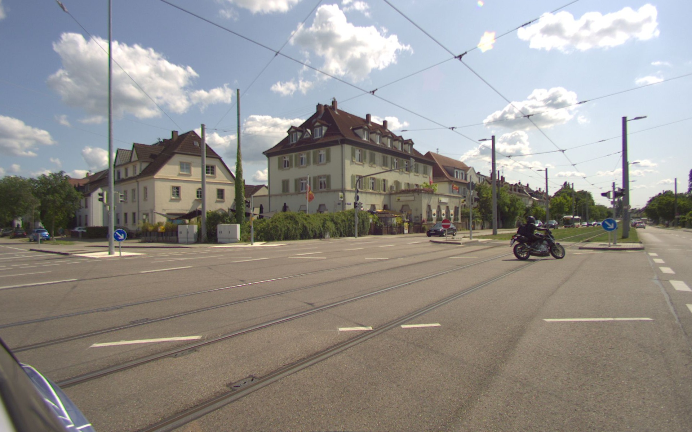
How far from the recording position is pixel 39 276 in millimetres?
9345

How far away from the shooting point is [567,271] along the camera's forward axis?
354 inches

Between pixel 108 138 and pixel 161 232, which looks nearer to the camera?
pixel 108 138

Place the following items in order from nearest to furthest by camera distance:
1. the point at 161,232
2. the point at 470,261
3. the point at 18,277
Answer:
1. the point at 18,277
2. the point at 470,261
3. the point at 161,232

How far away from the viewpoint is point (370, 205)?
43.3m

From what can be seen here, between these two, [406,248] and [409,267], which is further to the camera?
[406,248]

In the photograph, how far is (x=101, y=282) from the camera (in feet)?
26.9

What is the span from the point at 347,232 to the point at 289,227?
6382 mm

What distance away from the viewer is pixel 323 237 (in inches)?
1180

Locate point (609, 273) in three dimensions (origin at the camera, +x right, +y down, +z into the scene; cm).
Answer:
(626, 133, 837)

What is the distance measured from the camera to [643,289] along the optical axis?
6.41 m

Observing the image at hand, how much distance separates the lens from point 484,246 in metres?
17.0

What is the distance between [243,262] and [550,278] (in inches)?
339

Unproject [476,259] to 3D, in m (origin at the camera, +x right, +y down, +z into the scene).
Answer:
(4.52, 1.45, 11.99)

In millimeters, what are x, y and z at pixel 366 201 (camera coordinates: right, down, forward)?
(2979, -1485, 42161)

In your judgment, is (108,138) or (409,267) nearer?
(409,267)

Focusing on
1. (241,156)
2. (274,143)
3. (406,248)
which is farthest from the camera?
(274,143)

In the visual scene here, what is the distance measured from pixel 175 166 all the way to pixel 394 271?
134 ft

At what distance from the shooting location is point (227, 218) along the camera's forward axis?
1154 inches

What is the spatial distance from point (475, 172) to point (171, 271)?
7040 cm

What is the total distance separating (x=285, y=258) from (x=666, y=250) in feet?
48.4

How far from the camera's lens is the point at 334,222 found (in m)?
32.6

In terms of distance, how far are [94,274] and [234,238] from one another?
19.0 m
